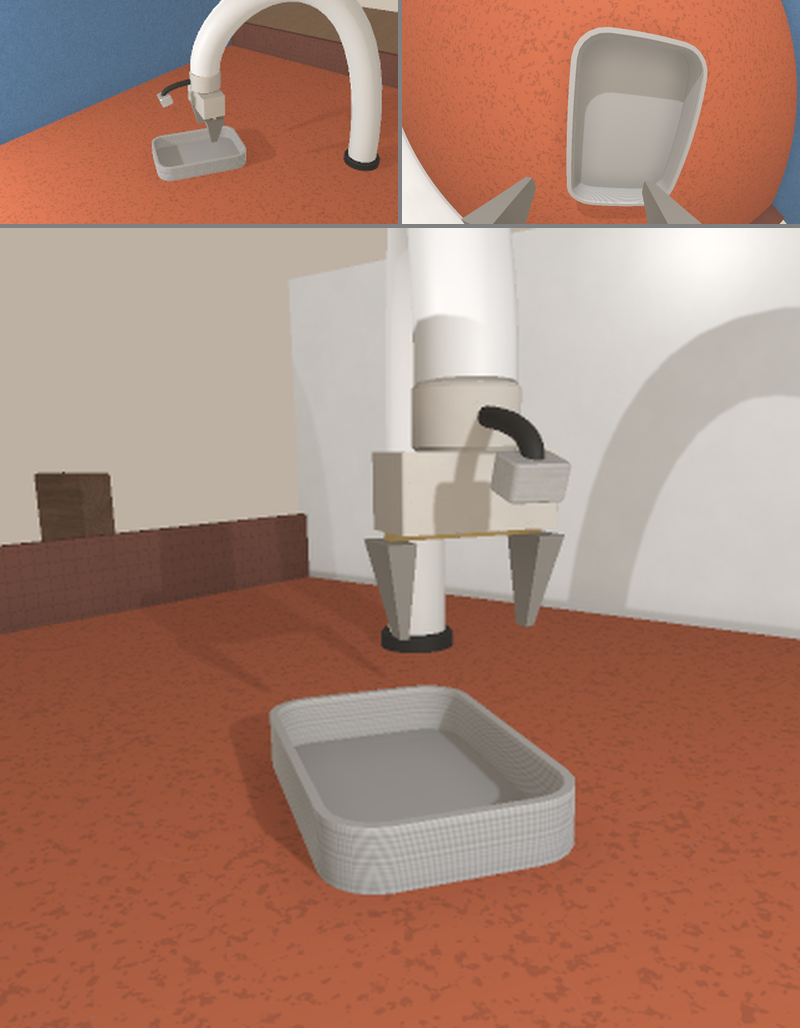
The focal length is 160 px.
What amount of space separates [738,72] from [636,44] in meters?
0.20

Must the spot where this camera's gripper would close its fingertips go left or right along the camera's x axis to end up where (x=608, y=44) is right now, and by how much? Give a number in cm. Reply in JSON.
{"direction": "right", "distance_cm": 2.1}

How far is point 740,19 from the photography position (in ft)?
0.57

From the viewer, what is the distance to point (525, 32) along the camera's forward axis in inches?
7.35

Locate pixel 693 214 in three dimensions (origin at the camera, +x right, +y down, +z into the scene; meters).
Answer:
(0.233, 0.259, 0.302)

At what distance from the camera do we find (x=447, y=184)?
0.28m

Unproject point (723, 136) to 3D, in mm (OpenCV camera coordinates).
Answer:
(227, 46, 237)

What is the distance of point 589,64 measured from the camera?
199 millimetres

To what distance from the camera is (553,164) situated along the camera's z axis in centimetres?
24.6

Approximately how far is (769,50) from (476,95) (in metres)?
0.57

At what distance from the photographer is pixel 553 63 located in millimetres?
201

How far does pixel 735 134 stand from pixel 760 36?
20.6 centimetres

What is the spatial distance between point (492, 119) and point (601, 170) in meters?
0.20

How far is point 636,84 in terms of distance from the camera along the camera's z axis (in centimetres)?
20.7

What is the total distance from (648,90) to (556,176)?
0.20 m

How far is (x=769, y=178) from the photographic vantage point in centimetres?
29.6

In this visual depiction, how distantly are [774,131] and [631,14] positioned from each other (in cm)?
45.4

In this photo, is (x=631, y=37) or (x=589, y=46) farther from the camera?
(x=589, y=46)

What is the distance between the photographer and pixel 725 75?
0.20m

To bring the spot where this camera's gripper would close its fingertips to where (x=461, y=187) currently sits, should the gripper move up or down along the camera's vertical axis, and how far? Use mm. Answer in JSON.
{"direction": "down", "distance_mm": 135}

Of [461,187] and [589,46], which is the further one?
[461,187]

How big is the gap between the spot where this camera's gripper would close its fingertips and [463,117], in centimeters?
26.9

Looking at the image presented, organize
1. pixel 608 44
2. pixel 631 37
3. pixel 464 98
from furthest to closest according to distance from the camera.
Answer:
pixel 464 98 > pixel 608 44 > pixel 631 37

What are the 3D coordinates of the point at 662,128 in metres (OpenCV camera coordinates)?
(0.091, 0.024, 0.226)

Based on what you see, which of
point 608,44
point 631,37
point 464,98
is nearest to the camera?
point 631,37

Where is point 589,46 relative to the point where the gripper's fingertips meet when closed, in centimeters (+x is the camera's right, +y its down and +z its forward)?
(-0.4, -14.6, 6.9)

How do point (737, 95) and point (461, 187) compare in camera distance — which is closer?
point (737, 95)
